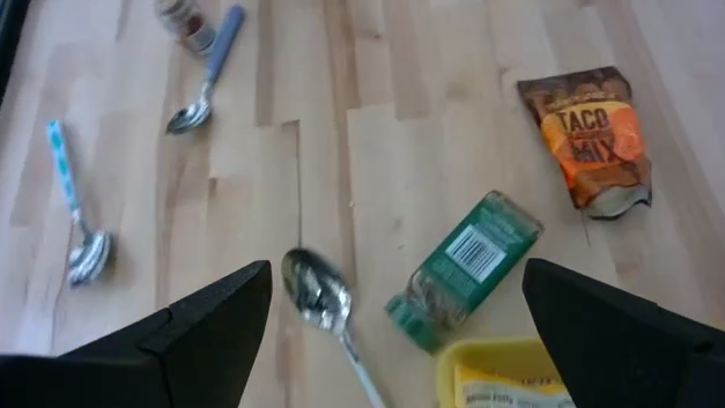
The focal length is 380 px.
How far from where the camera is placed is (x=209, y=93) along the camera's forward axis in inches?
14.64

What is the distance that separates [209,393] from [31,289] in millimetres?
385

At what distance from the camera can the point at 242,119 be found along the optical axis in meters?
0.353

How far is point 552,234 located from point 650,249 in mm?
62

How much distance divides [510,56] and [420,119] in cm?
9.5

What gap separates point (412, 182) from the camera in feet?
0.982

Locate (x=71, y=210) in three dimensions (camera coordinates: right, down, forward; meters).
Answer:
(-0.283, 0.007, 0.361)

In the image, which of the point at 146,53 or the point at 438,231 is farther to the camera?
the point at 146,53

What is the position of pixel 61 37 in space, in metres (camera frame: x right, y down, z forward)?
(-0.360, -0.199, 0.448)

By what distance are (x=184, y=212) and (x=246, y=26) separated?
205 mm

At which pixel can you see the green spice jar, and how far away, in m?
[465, 267], 0.228 m

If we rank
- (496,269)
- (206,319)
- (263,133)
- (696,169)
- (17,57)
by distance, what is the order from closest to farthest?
(206,319), (496,269), (696,169), (263,133), (17,57)

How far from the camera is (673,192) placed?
0.258 meters

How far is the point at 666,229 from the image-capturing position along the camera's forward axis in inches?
9.89

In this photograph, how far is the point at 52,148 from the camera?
39.1 cm

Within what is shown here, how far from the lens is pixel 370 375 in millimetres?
260

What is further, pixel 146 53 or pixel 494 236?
pixel 146 53

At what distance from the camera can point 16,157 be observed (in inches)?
15.68
